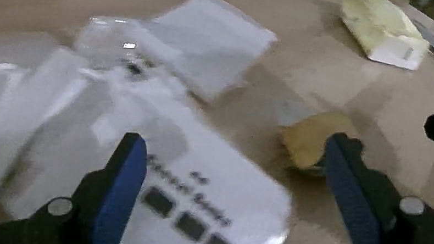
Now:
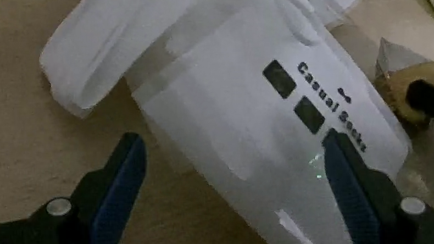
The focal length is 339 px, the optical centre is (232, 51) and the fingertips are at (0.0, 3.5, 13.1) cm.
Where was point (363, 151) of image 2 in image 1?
[223, 228]
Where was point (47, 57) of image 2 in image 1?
out of view
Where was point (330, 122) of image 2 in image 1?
[182, 205]
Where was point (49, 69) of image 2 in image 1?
out of view
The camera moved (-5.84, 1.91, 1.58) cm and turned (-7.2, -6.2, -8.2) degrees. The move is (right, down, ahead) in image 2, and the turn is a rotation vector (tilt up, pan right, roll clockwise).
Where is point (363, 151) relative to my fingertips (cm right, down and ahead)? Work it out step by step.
Same point in image 1: (223, 228)
Lens distortion: too large to triangulate
Depth by eye ≈ 14.5 cm
Right of the camera ≈ 6.1 cm
Down from the camera ≈ 4.7 cm
Offset = (right, down, depth) − fingertips = (6.1, 4.7, 14.5) − (0.0, 3.5, 13.1) = (6.1, 1.2, 1.4) cm
Between the fingers? no
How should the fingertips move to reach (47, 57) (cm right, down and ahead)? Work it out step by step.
Same point in image 1: out of view, so can't triangulate
Depth by eye ≈ 13.2 cm
Right of the camera ≈ -8.1 cm
Down from the camera ≈ 0.3 cm
Offset = (right, down, depth) − fingertips = (-8.1, 0.3, 13.2) − (0.0, 3.5, 13.1) = (-8.1, -3.2, 0.1) cm
Between the fingers? no
